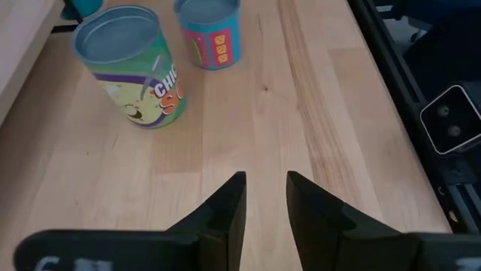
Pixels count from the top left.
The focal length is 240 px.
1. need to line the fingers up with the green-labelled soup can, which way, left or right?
left
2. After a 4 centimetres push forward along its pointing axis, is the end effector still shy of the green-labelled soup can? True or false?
True.
